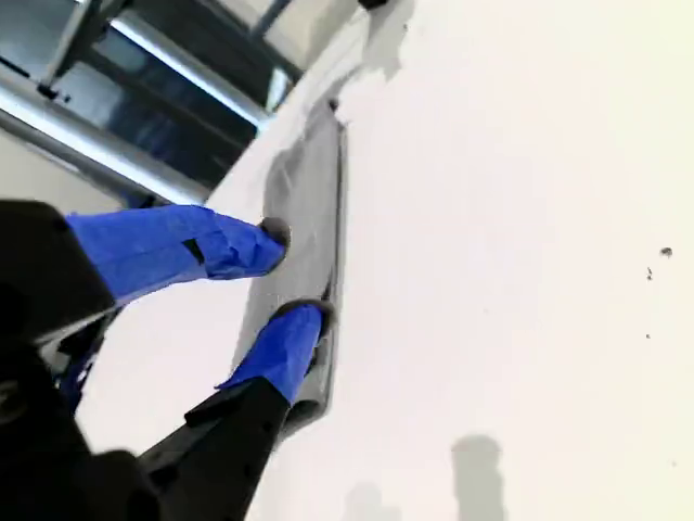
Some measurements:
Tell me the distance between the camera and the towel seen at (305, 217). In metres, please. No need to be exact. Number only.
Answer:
0.37
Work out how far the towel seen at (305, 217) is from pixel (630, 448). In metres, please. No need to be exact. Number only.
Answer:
0.28
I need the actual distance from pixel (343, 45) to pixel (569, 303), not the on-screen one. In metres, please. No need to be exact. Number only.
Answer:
0.41
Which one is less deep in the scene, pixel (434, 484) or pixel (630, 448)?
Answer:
pixel (630, 448)
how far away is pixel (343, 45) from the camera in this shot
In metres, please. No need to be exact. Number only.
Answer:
0.49
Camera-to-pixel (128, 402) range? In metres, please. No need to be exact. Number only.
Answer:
0.52
